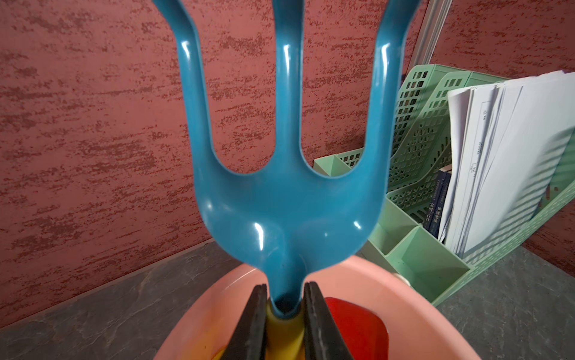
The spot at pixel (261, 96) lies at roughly 344 millimeters from the camera.
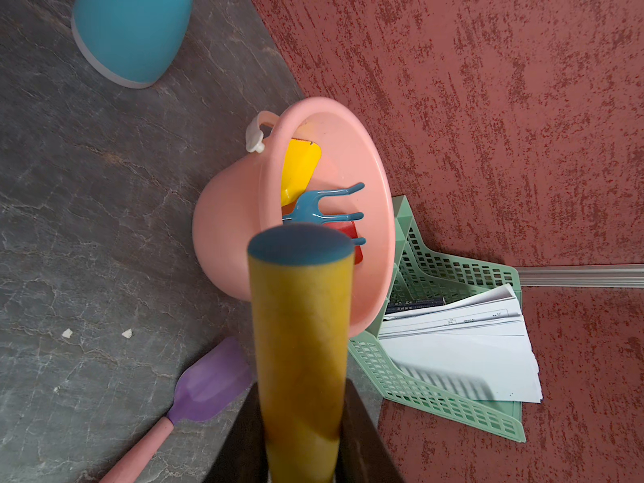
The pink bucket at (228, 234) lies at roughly 251 millimeters from the camera.
